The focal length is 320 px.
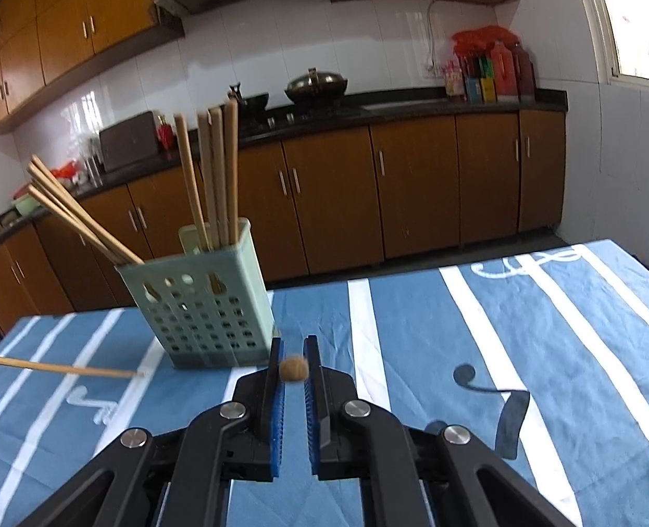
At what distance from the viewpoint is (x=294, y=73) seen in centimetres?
164.6

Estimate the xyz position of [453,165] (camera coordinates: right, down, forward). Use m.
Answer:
(0.620, -0.461, 1.398)

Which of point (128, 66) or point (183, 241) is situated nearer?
point (183, 241)

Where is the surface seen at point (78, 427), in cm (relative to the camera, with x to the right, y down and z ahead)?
(-27.8, 19.2, 25.2)

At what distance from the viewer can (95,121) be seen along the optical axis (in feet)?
5.29

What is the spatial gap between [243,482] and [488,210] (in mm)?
1665

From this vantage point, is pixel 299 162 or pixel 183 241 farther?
pixel 299 162

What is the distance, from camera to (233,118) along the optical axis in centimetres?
17.4

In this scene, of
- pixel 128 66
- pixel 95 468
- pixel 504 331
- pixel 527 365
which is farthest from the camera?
pixel 128 66

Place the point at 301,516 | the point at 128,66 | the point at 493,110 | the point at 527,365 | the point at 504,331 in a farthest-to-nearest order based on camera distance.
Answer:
the point at 128,66
the point at 493,110
the point at 504,331
the point at 527,365
the point at 301,516

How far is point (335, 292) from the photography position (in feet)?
1.42

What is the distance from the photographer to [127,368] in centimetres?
34.3

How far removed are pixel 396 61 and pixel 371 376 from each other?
1.94 meters

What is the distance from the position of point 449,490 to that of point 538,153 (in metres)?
1.85

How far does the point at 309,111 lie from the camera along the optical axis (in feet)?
4.87

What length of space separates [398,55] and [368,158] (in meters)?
0.88

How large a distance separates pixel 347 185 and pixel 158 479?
1.42 metres

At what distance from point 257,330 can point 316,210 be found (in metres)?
1.19

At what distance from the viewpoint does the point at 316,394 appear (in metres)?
0.09

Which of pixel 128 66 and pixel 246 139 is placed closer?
pixel 246 139

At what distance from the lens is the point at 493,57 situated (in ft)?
4.42

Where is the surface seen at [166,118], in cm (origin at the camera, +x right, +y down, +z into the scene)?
(-96.0, -91.3, 168.3)

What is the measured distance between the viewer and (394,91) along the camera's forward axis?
5.652 ft
